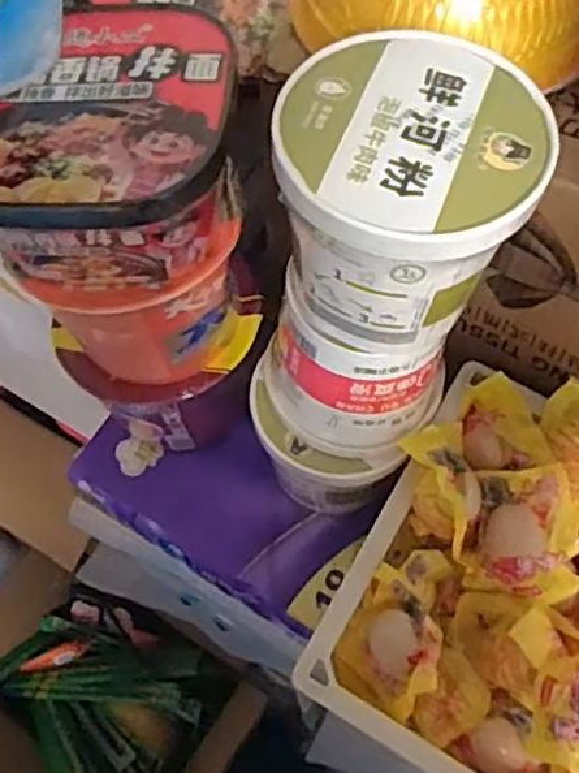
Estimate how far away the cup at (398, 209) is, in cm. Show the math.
Opposite edges: (406, 31), (406, 347)
True size ≈ 14.9 cm
Apparent size = 347 - 31 = 316 px
Focal length ≈ 780 px
Depth = focal length × true size / apparent size = 780 × 14.9 / 316 = 36.8 cm
